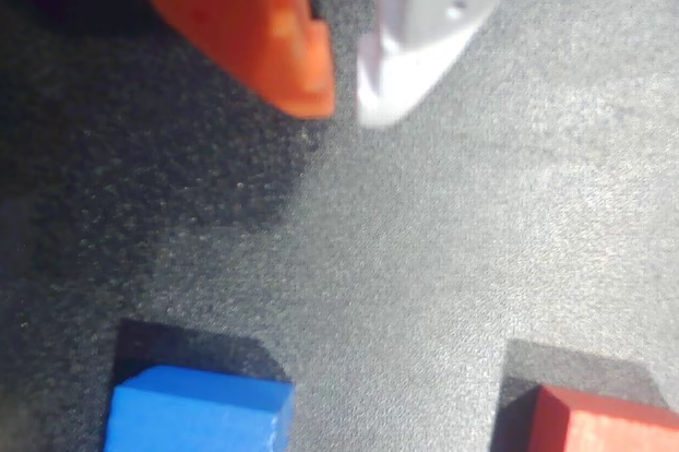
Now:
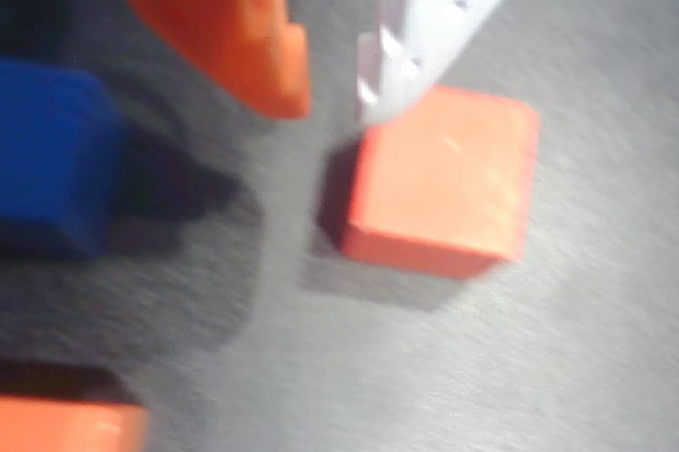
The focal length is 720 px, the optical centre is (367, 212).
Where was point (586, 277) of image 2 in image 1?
out of view
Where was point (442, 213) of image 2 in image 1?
out of view
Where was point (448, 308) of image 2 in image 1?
out of view
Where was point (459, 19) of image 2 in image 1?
moved
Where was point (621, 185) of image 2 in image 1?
out of view
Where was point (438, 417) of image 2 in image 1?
out of view
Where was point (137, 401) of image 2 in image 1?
out of view
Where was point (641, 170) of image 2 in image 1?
out of view
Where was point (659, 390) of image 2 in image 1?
out of view
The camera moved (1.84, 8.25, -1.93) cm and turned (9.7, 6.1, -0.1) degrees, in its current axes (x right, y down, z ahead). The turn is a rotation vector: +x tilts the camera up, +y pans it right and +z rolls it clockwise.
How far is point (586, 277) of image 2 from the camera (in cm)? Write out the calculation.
Same point in image 1: out of view, so can't triangulate
Depth ≈ 16.0 cm
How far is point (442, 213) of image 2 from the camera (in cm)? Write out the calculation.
Same point in image 1: out of view, so can't triangulate
Depth ≈ 13.1 cm
